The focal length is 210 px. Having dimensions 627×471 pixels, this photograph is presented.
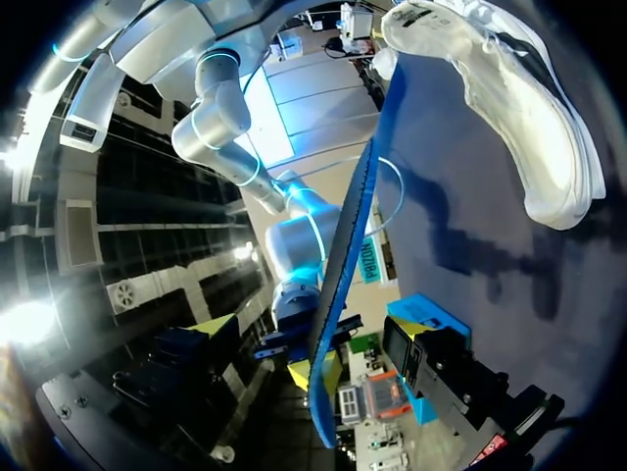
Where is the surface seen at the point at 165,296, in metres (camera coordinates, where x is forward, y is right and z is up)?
(3.653, -3.273, -1.256)

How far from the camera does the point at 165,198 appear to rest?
4105mm

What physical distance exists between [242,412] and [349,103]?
747.2 centimetres

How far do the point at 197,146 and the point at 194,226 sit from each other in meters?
5.43

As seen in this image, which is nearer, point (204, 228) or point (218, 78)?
point (218, 78)

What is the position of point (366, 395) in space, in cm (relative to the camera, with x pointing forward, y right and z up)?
(238.6, 82.5, -232.8)

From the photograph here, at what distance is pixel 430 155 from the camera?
386mm

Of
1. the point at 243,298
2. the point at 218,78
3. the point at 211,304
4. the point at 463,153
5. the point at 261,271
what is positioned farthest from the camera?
the point at 261,271

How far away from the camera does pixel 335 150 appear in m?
2.06

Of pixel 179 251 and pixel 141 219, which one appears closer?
pixel 141 219

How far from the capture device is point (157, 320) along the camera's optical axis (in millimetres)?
3275

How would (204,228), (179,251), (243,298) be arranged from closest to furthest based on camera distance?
(179,251) < (204,228) < (243,298)

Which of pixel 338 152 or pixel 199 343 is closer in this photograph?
pixel 199 343

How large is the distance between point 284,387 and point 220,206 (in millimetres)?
6478

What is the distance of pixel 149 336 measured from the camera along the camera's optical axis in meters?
2.94

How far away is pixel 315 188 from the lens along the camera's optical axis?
215.8cm

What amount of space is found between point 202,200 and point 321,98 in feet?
15.44

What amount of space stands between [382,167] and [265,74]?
5.031ft

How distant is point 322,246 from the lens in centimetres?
40.5

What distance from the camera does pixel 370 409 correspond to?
216.3 cm

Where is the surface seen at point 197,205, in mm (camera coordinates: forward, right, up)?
(5118, -3204, 975)

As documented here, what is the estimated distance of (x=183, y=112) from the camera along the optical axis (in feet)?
15.54

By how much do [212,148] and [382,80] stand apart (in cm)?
220.2
